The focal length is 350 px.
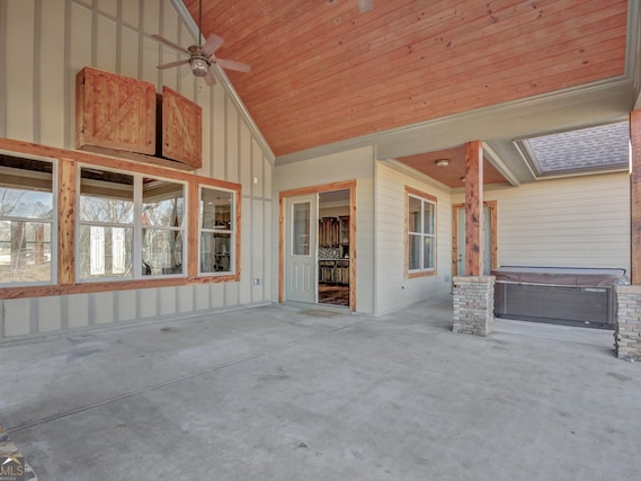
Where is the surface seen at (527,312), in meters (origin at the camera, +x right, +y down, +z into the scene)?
(3.31, 1.15, 5.61)

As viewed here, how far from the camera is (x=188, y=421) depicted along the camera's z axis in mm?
2352

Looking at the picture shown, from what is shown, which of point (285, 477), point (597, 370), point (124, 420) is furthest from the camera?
point (597, 370)

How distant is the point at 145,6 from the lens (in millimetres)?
5465

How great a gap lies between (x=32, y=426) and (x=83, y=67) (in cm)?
464

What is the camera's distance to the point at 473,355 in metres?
3.90

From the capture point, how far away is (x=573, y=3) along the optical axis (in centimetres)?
359

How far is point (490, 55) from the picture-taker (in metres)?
4.25

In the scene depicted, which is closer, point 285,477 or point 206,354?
point 285,477

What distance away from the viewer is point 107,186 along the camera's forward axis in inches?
202

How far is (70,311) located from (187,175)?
2712 millimetres

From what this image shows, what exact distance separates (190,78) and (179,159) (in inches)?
66.5

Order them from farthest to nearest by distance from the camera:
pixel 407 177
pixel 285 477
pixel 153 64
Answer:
pixel 407 177, pixel 153 64, pixel 285 477

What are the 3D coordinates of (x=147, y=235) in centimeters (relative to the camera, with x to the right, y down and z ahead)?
(-281, -7, 554)

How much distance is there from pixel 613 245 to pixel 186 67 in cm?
895

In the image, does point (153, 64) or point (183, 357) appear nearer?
point (183, 357)

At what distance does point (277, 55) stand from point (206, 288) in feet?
13.5

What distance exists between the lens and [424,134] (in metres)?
5.53

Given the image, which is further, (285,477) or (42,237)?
(42,237)

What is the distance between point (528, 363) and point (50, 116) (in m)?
6.49

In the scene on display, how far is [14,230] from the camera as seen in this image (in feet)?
14.1

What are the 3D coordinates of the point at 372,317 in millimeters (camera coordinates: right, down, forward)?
(888, 1319, 5985)

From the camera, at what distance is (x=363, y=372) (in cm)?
334
